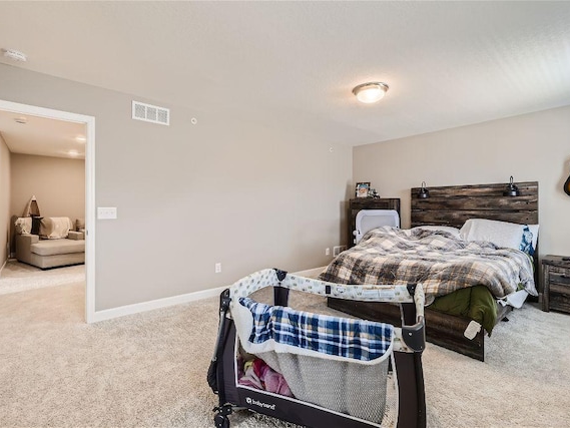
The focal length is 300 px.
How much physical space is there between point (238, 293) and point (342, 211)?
4044 millimetres

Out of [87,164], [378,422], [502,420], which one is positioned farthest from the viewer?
[87,164]

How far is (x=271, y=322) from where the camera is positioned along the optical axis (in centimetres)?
133

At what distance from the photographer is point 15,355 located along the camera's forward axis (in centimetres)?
225

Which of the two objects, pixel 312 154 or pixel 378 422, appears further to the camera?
pixel 312 154

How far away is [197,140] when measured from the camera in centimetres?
359

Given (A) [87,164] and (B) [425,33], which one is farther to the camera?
(A) [87,164]

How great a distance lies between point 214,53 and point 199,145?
57.5 inches

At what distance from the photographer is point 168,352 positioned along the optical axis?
2286mm

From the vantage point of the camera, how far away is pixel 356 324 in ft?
3.94

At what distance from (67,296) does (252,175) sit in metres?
2.71

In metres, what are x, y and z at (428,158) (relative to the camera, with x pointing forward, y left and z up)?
(4.51, -2.22, 0.85)

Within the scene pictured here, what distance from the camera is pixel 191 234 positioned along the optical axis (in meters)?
3.57

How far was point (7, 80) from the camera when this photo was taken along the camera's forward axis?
2.54 meters

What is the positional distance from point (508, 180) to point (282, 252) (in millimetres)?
3171

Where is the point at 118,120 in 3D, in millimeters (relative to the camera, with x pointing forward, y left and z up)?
(3053, 1677, 942)

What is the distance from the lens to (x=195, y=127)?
3574 mm

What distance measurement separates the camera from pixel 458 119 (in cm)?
385

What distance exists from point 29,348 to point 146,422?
151 centimetres

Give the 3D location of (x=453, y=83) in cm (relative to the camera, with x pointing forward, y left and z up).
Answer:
(274, -159, 123)

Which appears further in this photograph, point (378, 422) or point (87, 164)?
point (87, 164)

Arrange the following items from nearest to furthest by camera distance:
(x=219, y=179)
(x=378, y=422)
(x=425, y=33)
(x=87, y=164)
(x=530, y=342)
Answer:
(x=378, y=422)
(x=425, y=33)
(x=530, y=342)
(x=87, y=164)
(x=219, y=179)

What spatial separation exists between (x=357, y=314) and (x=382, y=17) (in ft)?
8.13
